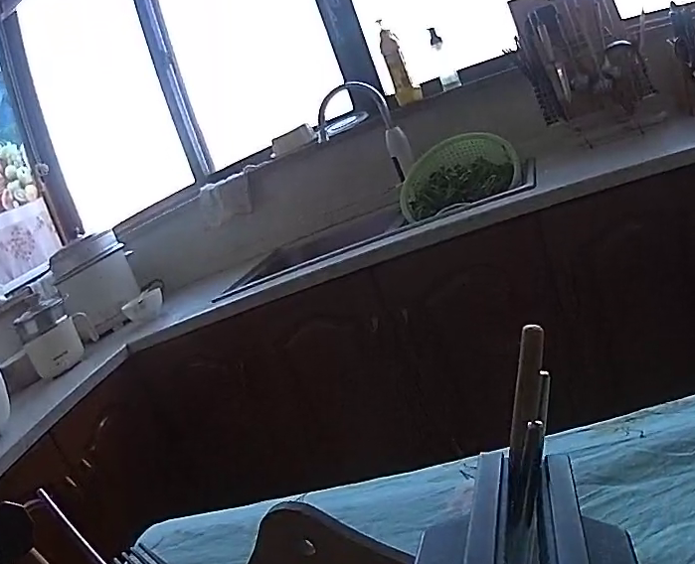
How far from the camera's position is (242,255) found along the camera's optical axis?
1.86 metres

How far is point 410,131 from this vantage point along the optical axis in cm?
158.3

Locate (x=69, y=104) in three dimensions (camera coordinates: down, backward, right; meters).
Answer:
(-0.633, -2.016, -1.052)

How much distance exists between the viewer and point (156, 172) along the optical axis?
78.75 inches

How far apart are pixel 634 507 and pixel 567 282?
80.5 centimetres

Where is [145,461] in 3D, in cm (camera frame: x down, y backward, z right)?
(40.6, -135.8, -49.7)

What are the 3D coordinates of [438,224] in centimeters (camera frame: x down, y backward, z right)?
(-10.6, -113.0, 16.9)

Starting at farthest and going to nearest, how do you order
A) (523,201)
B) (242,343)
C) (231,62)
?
(231,62) > (242,343) > (523,201)

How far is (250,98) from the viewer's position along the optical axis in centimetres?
183.4

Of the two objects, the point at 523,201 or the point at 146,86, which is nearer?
the point at 523,201

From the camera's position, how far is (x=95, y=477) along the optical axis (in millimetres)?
1201

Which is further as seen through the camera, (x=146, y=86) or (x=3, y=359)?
(x=146, y=86)

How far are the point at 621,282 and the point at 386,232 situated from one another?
501mm

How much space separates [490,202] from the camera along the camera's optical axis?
114.2 cm

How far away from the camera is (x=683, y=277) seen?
1.00m

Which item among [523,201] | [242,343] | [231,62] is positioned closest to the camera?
[523,201]

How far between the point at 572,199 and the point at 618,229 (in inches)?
4.06

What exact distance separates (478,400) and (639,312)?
368 mm

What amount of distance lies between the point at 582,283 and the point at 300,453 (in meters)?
0.73

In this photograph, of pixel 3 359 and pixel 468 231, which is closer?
pixel 468 231

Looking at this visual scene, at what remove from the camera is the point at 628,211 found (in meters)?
1.00

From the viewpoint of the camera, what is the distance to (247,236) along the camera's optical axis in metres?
1.83

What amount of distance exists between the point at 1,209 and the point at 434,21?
154.6 cm
